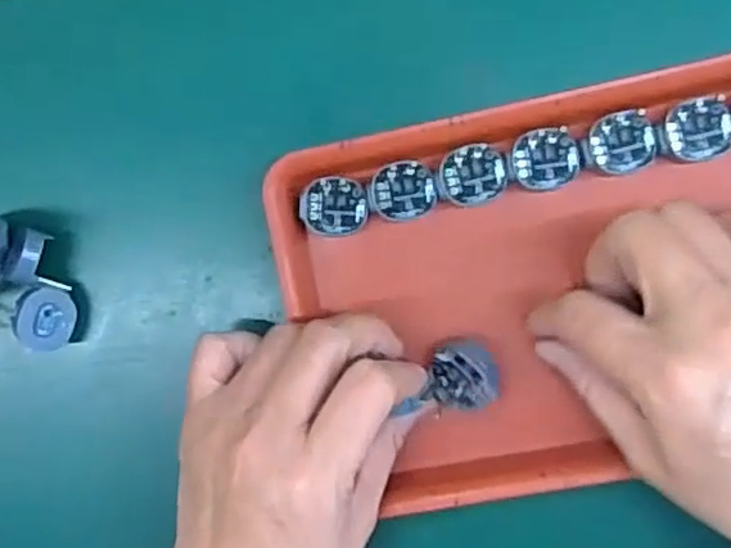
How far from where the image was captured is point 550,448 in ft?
1.144

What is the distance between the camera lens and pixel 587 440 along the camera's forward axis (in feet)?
1.126

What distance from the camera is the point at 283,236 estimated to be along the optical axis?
343mm

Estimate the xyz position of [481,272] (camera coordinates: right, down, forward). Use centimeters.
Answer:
(5.1, -0.1, 37.2)

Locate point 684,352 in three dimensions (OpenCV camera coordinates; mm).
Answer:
(101, 25, 273)

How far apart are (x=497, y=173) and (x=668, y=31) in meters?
0.199

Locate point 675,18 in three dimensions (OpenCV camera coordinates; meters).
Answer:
(0.172, -0.144, 0.474)

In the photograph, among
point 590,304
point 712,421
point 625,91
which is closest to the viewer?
point 712,421

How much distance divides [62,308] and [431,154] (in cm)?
17.6

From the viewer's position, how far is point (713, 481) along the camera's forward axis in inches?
10.98

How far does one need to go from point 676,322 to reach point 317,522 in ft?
0.453

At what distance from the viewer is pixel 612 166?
344 millimetres

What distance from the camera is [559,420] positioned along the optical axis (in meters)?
0.351

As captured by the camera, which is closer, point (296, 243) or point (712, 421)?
point (712, 421)

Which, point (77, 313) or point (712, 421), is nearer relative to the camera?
point (712, 421)

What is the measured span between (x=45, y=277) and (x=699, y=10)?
37.7 centimetres

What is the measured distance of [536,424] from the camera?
13.93 inches

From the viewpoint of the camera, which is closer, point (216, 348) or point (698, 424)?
point (698, 424)

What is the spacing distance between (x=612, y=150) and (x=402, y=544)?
18.7 cm

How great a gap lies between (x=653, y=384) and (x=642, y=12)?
283 mm

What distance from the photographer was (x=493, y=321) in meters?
0.368

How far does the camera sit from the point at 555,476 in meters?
0.340

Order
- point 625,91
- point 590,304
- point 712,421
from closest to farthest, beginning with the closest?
point 712,421 < point 590,304 < point 625,91
